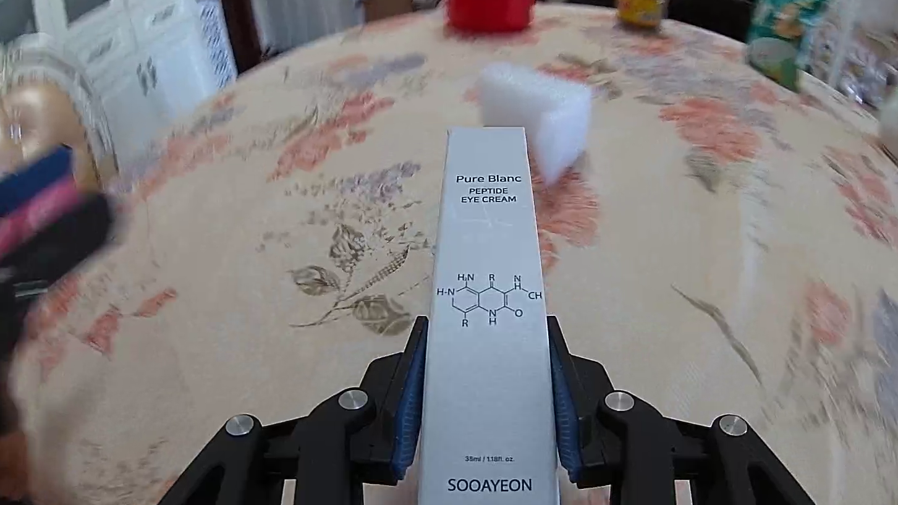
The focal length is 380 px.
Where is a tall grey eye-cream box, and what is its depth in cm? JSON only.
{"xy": [487, 496], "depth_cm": 7.4}
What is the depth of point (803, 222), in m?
0.22
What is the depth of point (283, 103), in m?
0.36
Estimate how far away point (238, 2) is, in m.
2.21
